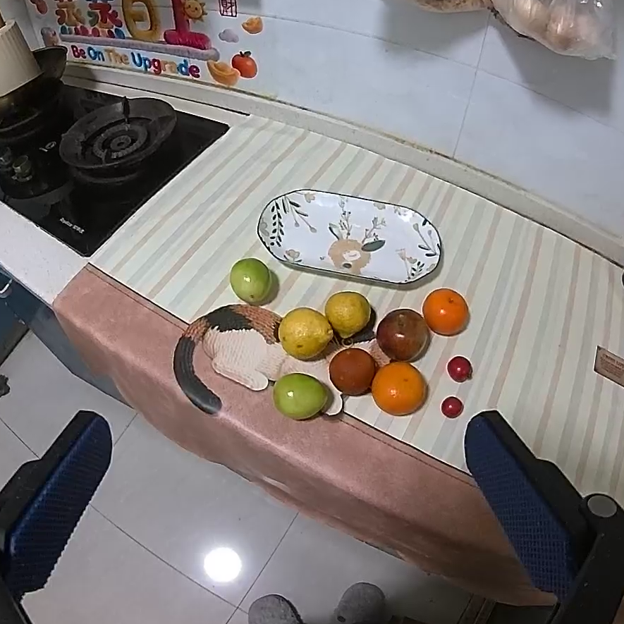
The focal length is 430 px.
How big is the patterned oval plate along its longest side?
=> About 10.8 inches
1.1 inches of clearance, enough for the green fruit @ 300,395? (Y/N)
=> N
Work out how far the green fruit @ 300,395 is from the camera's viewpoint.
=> About 18.5 inches
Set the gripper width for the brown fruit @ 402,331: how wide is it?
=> About 2.5 inches
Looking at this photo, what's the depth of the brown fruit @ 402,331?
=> About 19.7 inches
